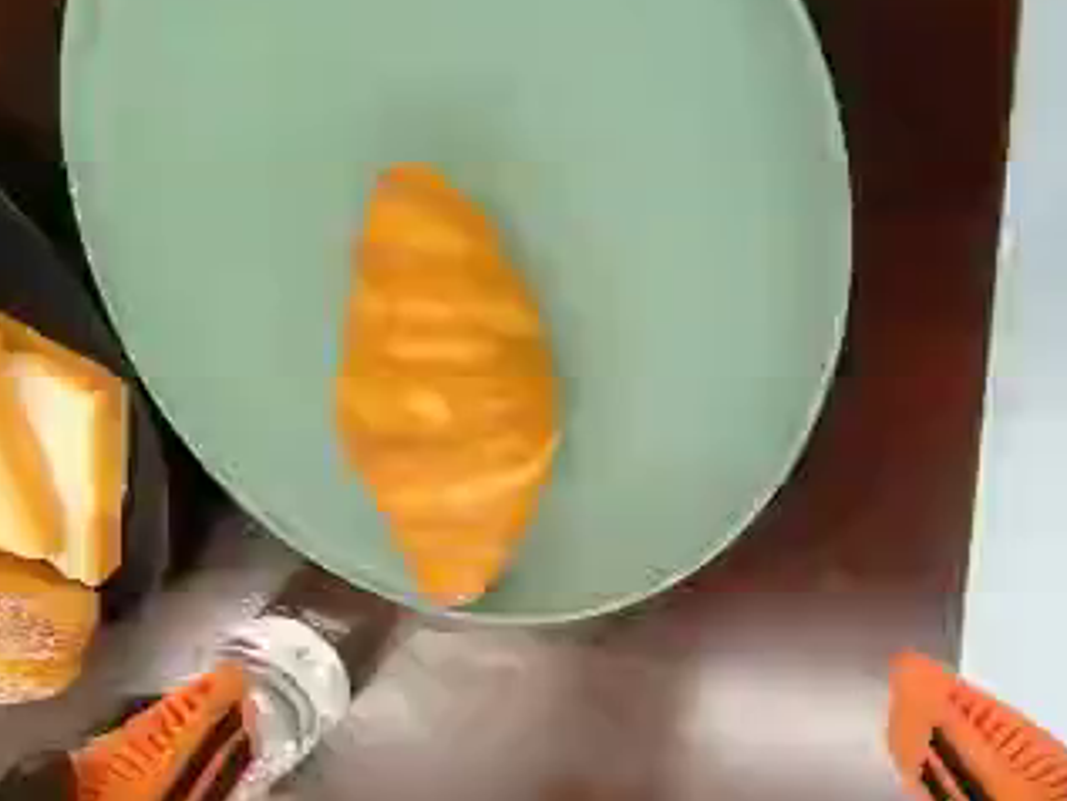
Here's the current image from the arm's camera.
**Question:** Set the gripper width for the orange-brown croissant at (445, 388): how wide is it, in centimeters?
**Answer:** Maybe 6.6cm.

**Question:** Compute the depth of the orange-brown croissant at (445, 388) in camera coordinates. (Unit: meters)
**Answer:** Close to 0.227m.

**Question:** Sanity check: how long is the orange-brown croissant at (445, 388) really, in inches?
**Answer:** 5.4in.

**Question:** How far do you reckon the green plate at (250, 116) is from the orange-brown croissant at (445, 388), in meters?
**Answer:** Approximately 0.108m.

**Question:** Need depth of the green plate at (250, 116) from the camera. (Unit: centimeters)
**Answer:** Around 24.5cm.

